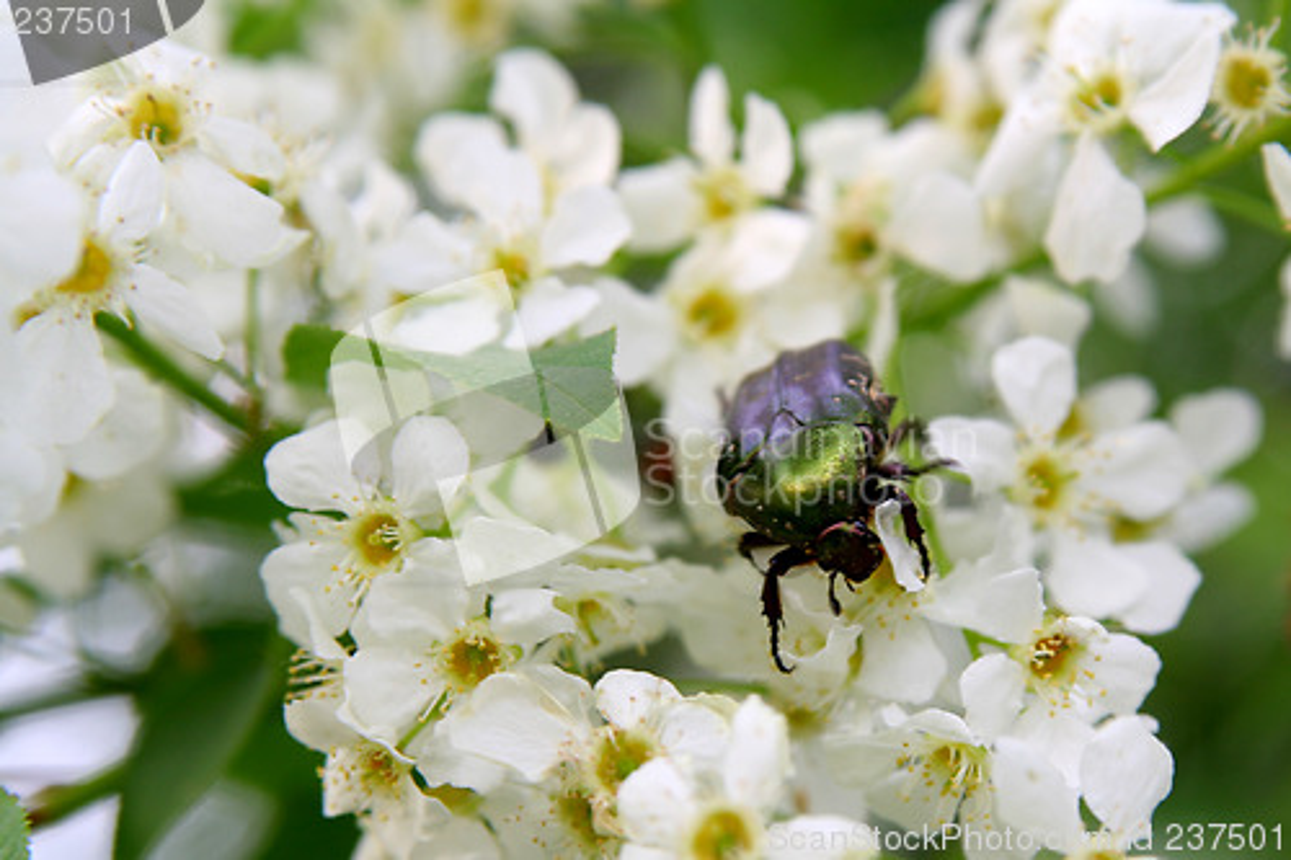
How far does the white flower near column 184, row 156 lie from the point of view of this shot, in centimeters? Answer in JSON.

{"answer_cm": 11.7}

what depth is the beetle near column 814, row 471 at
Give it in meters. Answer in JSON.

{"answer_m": 0.113}

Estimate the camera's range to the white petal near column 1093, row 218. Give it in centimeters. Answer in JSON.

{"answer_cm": 12.4}

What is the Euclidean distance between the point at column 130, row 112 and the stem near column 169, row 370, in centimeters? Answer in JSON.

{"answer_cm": 1.4}

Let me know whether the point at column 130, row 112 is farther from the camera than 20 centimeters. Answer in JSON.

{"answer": false}

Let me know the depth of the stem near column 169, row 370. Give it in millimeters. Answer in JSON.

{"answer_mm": 118}

